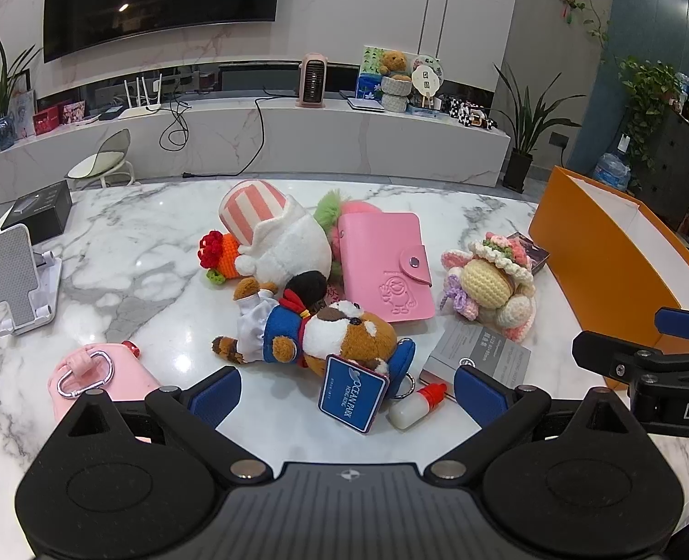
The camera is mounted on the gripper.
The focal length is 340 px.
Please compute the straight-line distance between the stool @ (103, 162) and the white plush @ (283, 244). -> It's about 49 in.
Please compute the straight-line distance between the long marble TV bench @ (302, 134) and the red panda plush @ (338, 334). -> It's about 53 in.
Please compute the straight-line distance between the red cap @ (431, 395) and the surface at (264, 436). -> It's about 5 in.
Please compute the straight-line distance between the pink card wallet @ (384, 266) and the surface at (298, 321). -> It's about 4 in.
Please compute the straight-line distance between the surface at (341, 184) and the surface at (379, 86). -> It's about 49 in.
